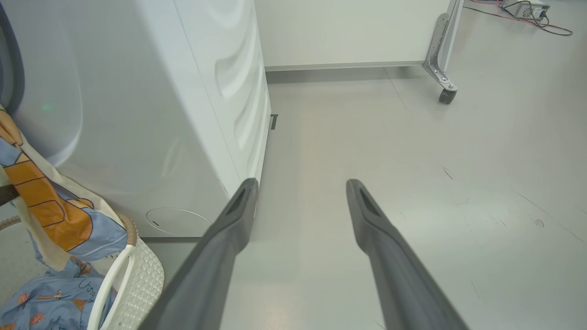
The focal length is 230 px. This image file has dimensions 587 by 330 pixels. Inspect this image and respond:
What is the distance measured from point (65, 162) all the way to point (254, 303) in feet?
1.032

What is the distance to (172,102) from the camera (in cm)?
19.9

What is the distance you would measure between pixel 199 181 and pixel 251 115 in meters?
0.200

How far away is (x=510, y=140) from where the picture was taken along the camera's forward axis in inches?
21.98

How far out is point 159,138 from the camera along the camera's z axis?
0.744 ft

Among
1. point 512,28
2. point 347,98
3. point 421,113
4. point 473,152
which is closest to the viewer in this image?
point 473,152

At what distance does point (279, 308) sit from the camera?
33.6 cm

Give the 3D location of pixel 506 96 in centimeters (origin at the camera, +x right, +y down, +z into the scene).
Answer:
(69.6, -21.0, 69.5)

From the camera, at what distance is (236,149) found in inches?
13.48

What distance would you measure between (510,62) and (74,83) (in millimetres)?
1331

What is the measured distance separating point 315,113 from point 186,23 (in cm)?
51.0

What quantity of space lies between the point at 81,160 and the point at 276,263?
12.17 inches

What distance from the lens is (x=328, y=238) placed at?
16.14 inches

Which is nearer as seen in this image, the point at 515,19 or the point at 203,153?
the point at 203,153

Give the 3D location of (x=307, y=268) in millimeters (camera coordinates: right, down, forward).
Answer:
(25, 180, 374)

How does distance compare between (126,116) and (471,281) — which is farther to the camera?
(471,281)

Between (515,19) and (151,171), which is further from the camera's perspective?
(515,19)

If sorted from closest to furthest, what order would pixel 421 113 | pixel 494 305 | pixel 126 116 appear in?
pixel 126 116, pixel 494 305, pixel 421 113

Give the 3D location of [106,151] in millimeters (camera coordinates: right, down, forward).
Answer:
(-203, -11, 240)

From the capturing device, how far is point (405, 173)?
506 mm

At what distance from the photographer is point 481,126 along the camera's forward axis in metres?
0.600

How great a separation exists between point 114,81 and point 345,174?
0.436 meters

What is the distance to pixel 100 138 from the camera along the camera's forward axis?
0.226m
